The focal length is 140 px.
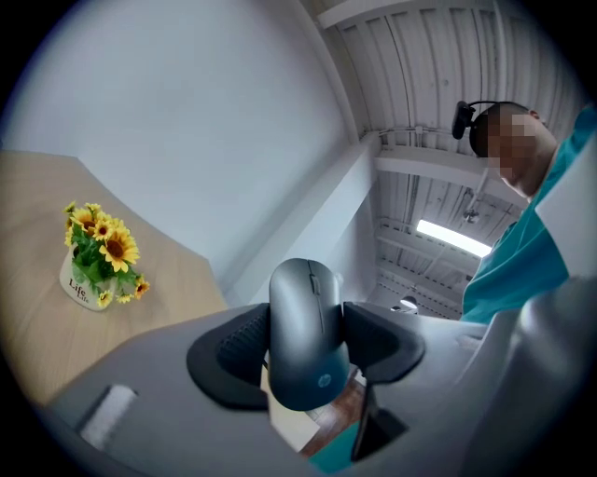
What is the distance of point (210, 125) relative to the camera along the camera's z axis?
0.568 meters

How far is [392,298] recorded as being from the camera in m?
4.364

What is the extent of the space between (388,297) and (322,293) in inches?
228.82

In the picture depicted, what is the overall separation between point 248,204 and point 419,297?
19.130ft

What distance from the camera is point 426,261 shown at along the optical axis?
262.8 cm

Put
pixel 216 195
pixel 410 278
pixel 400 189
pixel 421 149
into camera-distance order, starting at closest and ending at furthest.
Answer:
pixel 216 195 < pixel 421 149 < pixel 400 189 < pixel 410 278

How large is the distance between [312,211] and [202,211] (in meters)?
0.764

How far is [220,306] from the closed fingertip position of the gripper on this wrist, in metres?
0.555

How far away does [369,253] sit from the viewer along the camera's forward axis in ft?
10.319

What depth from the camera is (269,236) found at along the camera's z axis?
1.119 m

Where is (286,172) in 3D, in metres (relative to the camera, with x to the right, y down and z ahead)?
(-0.108, -0.498, 1.026)

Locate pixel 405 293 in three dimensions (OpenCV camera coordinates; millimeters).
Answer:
(3749, 2041, 4206)

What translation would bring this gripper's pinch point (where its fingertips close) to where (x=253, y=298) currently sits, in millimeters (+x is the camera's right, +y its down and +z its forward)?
(-338, 372, 796)

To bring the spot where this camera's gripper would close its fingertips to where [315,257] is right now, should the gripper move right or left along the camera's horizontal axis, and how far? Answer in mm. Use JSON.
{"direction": "right", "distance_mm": 123}

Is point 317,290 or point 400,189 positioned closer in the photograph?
point 317,290

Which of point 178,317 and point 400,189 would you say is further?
point 400,189

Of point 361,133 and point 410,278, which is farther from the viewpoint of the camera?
point 410,278

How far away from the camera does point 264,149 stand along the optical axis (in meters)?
0.837

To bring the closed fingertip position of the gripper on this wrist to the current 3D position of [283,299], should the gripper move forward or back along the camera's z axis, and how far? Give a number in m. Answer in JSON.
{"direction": "back", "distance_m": 0.027}

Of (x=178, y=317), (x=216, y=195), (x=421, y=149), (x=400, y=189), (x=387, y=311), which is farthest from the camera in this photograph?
(x=400, y=189)

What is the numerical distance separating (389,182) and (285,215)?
70.36 inches

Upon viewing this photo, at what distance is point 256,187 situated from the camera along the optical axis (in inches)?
35.77

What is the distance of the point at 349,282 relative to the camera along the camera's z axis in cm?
283.4

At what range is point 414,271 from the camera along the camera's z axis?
3290 mm

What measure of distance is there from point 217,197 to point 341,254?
188.4 cm

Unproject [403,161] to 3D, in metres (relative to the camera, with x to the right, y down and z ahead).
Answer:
(1.086, -0.806, 1.198)

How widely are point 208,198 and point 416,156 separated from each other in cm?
192.5
